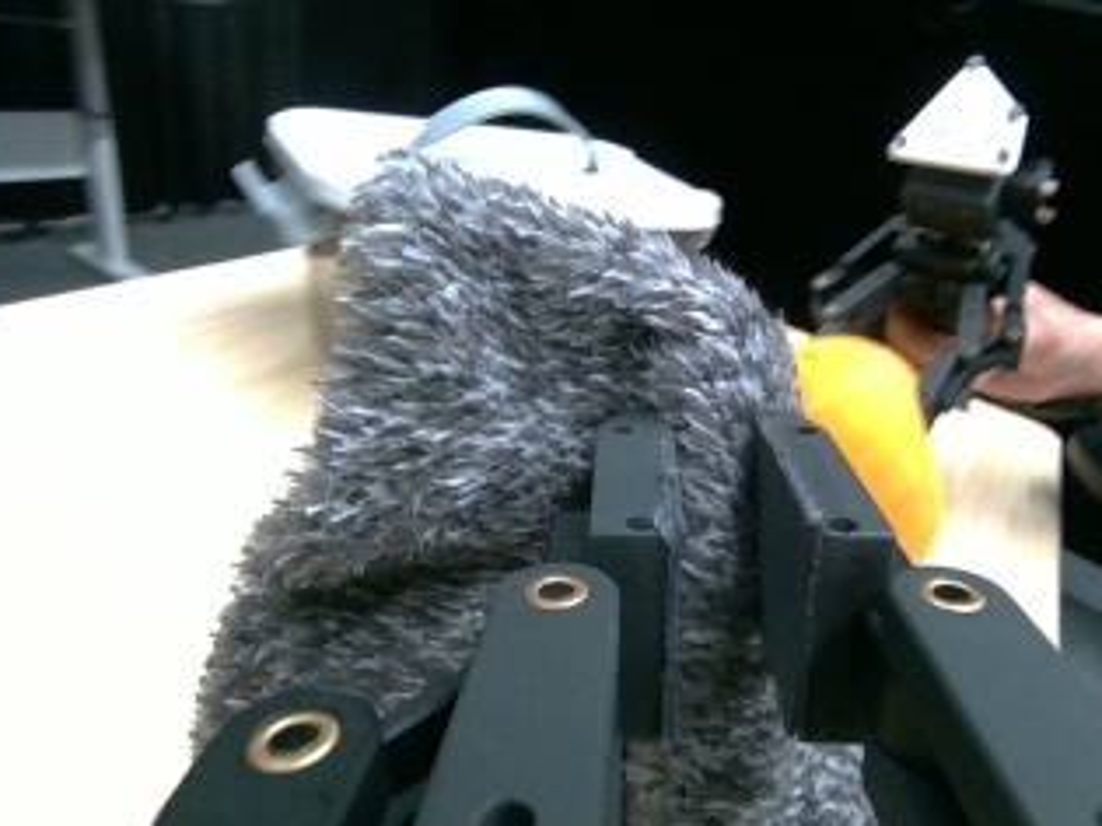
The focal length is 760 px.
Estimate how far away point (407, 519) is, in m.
0.097
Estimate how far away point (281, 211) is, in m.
0.367
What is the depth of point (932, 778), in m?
0.068
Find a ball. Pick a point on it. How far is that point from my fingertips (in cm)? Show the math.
Where the fingertips would meet: pixel (705, 471), depth ≈ 11.4 cm
Ball: pixel (869, 435), depth ≈ 28.2 cm
Forward = object depth - fingertip depth = 28.2 - 11.4 = 16.8 cm
Right of the fingertips ≈ 7.5 cm
Down from the fingertips ≈ -0.2 cm
Distance = sqrt(forward^2 + right^2 + down^2) = sqrt(16.8^2 + 7.5^2 + (-0.2)^2) = 18.4 cm
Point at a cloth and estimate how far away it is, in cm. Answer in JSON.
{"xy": [495, 421], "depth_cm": 10.2}
